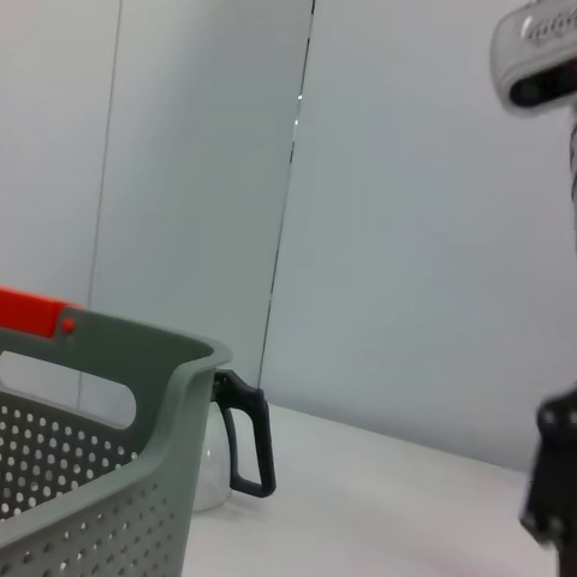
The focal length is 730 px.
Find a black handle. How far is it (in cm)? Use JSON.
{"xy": [232, 393], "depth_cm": 61.8}
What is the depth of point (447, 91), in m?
0.892
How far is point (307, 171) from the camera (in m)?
0.977
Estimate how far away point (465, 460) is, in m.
0.872
